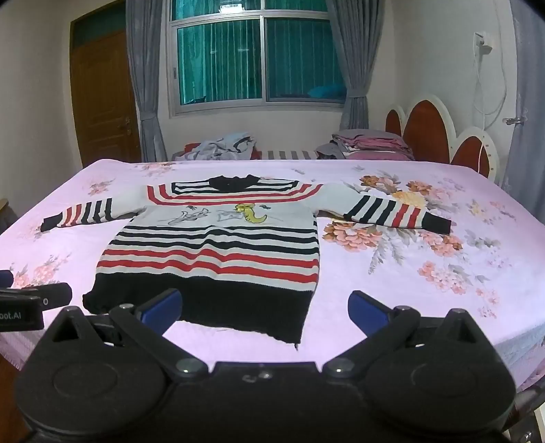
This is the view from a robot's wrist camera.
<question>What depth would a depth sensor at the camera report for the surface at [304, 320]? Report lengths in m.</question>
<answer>0.32</answer>
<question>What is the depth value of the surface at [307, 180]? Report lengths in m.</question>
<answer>0.79</answer>
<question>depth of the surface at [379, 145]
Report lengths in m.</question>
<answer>1.38</answer>
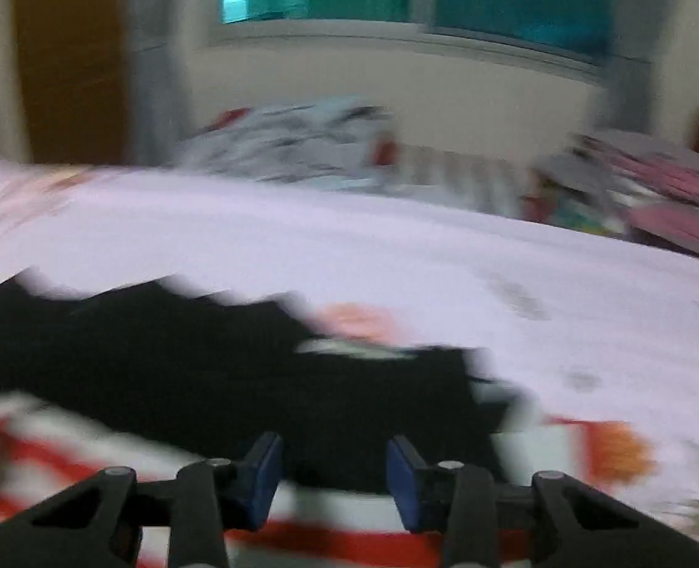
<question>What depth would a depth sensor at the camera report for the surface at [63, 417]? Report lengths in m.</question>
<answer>0.20</answer>
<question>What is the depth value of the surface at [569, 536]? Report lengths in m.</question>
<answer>0.06</answer>
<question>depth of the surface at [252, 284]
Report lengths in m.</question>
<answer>0.32</answer>
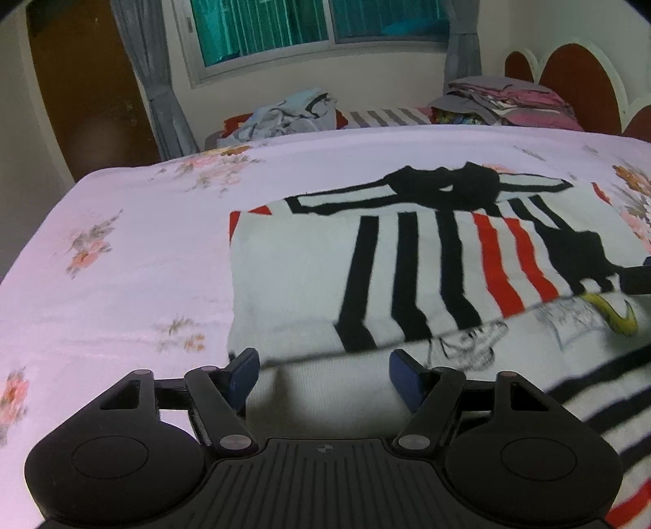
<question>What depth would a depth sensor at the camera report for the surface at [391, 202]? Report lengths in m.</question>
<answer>0.32</answer>
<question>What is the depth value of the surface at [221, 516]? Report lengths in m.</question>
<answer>0.04</answer>
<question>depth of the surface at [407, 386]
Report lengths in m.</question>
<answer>0.12</answer>
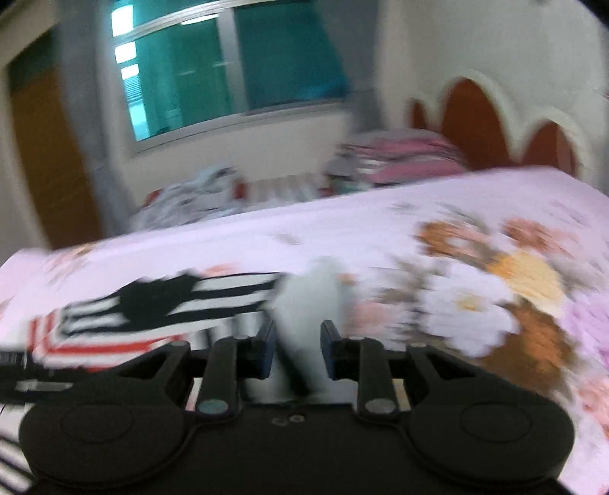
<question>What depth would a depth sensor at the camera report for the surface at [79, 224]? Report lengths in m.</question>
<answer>1.76</answer>
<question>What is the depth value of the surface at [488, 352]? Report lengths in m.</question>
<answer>0.22</answer>
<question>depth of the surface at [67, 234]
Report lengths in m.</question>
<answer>1.79</answer>
